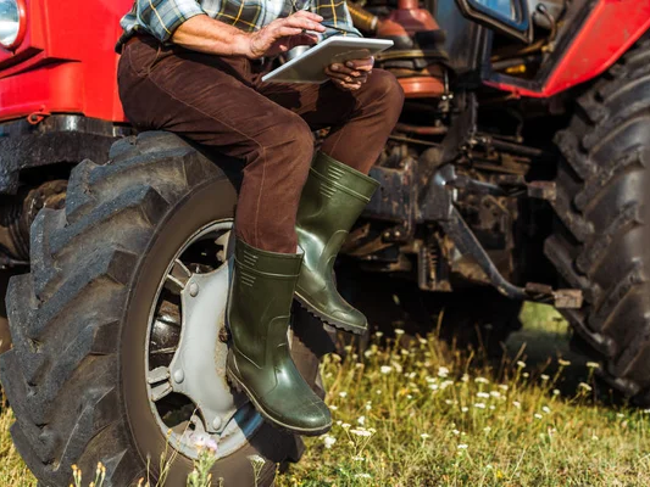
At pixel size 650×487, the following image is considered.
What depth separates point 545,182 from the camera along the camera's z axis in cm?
395

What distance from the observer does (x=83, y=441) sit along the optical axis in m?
2.29

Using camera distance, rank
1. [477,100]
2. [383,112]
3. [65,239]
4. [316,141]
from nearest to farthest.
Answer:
[65,239] → [383,112] → [316,141] → [477,100]

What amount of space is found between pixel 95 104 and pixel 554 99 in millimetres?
2117

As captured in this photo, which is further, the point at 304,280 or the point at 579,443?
the point at 579,443

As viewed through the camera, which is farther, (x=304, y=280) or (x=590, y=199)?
(x=590, y=199)

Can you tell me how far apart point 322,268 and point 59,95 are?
3.39 ft

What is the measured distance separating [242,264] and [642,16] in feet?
7.81

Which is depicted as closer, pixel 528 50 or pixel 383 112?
pixel 383 112

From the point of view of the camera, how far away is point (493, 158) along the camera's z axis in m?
4.37

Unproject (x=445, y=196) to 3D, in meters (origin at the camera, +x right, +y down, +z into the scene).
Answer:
(0.48, -0.19, 3.74)

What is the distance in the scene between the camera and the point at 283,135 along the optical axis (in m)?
2.48

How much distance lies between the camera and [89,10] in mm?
3066

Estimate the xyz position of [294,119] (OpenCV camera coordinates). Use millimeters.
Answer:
(-81, -331, 2517)

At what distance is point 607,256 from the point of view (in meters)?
3.75

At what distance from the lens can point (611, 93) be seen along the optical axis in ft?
12.9

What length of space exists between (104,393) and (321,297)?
0.73 m

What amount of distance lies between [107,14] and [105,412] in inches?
56.3

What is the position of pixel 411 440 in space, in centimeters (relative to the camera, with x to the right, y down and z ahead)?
(33, 75, 360)

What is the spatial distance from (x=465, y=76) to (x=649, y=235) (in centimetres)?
98

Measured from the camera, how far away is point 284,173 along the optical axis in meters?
2.49

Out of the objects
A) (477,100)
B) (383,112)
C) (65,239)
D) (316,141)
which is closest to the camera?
(65,239)

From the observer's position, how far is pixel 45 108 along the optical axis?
304cm
